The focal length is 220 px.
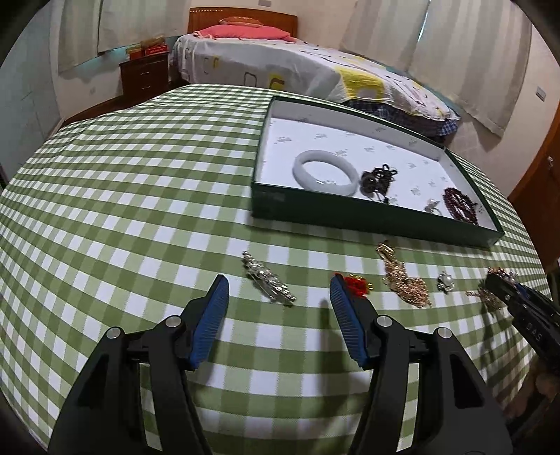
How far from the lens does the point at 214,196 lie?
0.176 meters

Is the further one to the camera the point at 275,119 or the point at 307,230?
the point at 275,119

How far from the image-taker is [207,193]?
0.177m

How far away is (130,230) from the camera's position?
14.1cm

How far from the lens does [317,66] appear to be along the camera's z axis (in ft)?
1.510

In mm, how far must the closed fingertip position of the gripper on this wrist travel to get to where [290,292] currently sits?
10

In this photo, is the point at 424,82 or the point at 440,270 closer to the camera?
the point at 440,270

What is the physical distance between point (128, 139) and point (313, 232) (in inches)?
10.44

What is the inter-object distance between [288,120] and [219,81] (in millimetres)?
914

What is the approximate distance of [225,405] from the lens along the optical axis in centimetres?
8.3

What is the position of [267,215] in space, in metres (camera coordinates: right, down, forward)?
(-0.009, -0.008, 0.164)

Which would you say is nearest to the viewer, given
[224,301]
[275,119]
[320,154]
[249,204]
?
[224,301]

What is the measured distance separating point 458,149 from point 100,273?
2.003m

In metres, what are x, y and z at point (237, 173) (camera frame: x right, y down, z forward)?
(-0.041, -0.051, 0.200)

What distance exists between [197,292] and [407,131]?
376mm

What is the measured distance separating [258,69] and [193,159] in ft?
2.183

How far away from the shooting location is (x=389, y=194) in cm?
21.7

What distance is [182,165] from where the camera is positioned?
19.8cm

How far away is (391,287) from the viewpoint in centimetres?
14.4

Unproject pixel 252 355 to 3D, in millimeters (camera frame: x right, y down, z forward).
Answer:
(-15, 72, 104)

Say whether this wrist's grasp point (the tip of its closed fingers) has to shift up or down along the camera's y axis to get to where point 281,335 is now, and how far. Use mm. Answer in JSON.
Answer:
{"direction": "down", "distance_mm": 29}

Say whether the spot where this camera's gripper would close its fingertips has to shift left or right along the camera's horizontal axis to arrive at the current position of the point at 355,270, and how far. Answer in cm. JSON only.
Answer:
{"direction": "right", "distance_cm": 5.5}

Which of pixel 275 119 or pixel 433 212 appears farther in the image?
pixel 275 119

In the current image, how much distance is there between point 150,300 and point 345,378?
0.421 feet

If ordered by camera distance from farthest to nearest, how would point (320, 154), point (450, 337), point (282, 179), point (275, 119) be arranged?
1. point (275, 119)
2. point (320, 154)
3. point (282, 179)
4. point (450, 337)

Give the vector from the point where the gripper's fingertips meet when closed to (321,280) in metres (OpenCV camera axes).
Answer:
(0.028, 0.002, 0.011)

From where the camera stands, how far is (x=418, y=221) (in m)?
0.161
